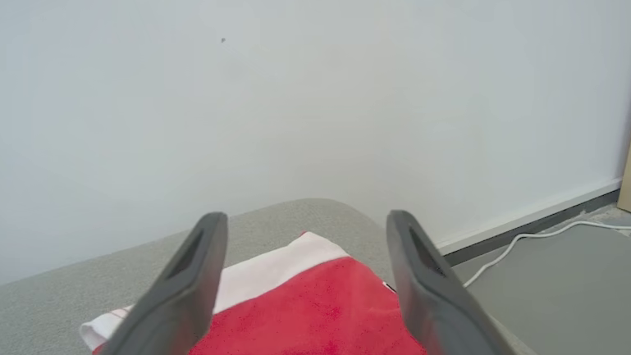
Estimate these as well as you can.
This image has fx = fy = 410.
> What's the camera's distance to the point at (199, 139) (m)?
0.586m
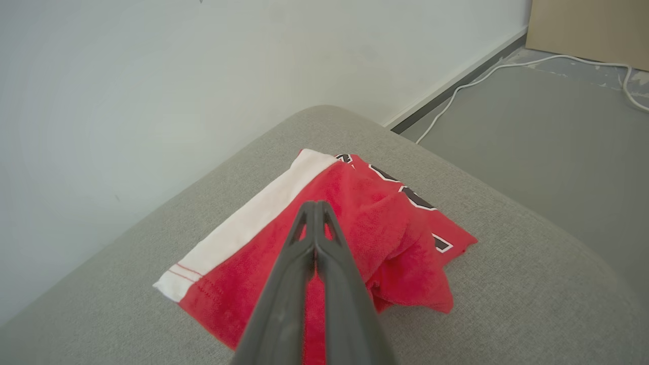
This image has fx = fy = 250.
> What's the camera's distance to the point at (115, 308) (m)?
0.239m
